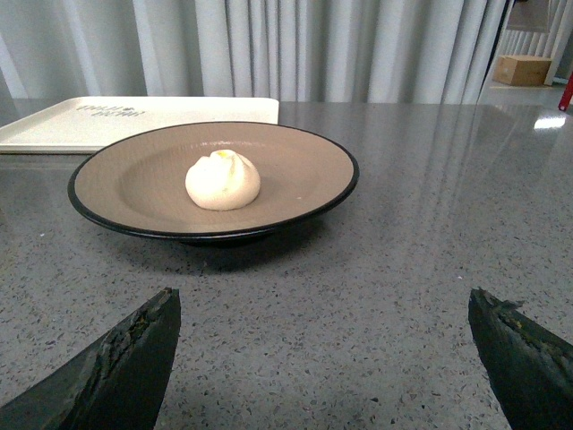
### How far forward, along the gripper's axis, is the plate near (128, 188) from the tips of the jaws in inches?
Close to 7.0 inches.

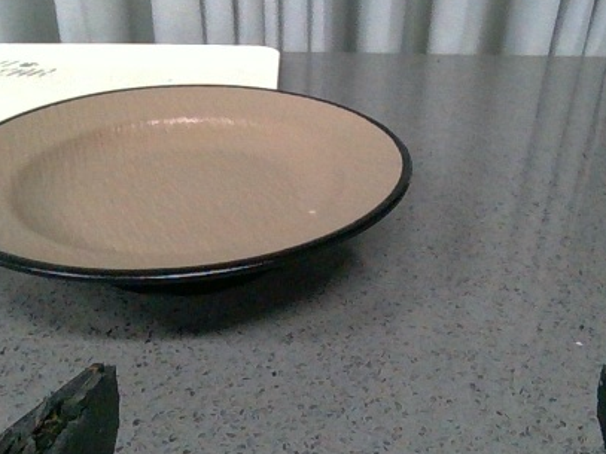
### How far forward, along the gripper's axis, is the plate near (157, 186) from the tips of the jaws in inches?
Close to 8.8 inches.

